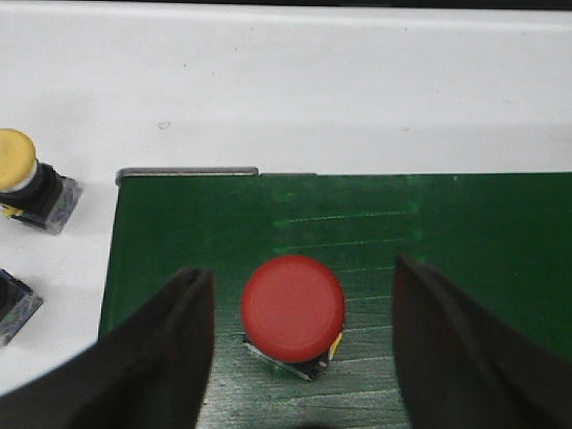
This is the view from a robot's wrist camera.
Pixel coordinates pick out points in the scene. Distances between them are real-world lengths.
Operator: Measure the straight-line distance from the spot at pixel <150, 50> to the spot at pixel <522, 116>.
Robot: It comes to 29.4 centimetres.
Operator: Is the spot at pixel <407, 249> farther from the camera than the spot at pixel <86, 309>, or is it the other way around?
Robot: The more distant is the spot at pixel <86, 309>.
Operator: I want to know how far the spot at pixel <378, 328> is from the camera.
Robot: The spot at pixel <378, 328> sits about 25.9 centimetres away.
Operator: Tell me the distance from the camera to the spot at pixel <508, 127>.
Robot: Depth: 37.8 centimetres.
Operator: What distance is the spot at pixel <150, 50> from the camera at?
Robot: 40.6 centimetres or so.
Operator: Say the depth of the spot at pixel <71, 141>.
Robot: Close to 37.5 centimetres.
